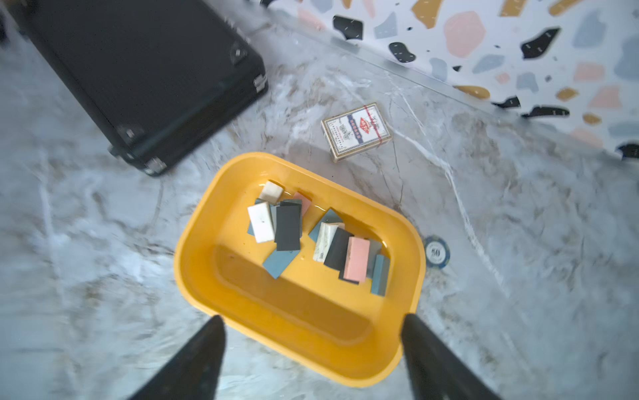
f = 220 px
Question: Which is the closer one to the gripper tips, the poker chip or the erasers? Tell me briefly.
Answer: The erasers is nearest.

